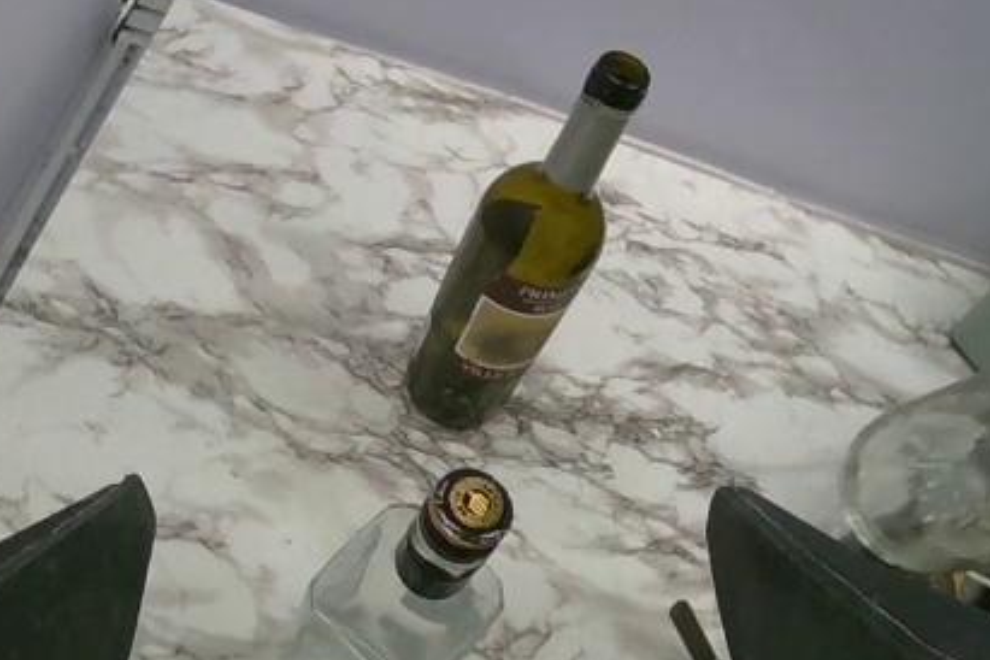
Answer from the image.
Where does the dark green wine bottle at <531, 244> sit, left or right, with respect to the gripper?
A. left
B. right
B
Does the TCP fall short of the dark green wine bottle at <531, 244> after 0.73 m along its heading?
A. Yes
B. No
B
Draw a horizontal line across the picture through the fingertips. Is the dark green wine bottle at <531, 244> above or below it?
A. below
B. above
B
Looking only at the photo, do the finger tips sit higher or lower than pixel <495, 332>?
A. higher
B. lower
B
